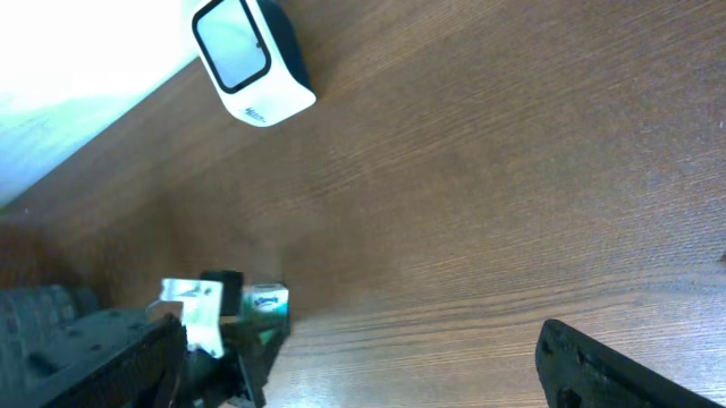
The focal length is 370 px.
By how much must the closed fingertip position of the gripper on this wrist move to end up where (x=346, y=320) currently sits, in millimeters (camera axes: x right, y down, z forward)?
(-14, 95, 313)

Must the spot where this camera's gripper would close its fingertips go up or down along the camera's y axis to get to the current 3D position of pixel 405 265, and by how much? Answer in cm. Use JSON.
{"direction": "down", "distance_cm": 2.9}

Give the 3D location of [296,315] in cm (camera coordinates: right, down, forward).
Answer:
(-7.5, 13.4, 43.8)

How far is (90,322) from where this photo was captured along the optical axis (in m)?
0.268

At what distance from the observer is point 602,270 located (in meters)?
0.296

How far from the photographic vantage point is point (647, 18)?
279mm

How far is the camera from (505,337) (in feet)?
1.088

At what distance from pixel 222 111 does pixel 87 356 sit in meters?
0.334

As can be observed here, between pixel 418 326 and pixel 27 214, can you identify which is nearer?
pixel 418 326

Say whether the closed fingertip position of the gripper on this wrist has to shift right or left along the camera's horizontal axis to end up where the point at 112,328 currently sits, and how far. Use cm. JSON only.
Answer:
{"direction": "left", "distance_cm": 17.8}

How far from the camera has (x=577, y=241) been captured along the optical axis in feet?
0.995

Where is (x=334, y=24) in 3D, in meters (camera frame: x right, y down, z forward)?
(-0.028, -0.197, 0.404)

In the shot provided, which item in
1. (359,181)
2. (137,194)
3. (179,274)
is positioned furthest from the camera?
(137,194)

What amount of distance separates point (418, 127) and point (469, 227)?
0.357 ft

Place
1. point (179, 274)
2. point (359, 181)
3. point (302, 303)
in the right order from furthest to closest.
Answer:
1. point (179, 274)
2. point (302, 303)
3. point (359, 181)

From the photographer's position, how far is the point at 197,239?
51.4 cm

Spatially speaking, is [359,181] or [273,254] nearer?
[359,181]

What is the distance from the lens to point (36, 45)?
0.417 meters

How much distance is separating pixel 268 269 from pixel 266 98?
20.6cm

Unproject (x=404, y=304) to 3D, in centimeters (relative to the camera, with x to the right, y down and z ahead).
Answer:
(4.6, 10.3, 37.6)

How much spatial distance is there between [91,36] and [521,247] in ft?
1.717

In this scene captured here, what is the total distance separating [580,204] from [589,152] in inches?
1.70

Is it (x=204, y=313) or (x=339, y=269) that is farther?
(x=339, y=269)

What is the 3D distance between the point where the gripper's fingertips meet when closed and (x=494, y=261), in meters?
0.269

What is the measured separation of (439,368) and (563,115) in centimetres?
26.0

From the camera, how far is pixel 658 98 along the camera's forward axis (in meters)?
0.277

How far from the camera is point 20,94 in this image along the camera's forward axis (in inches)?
19.17
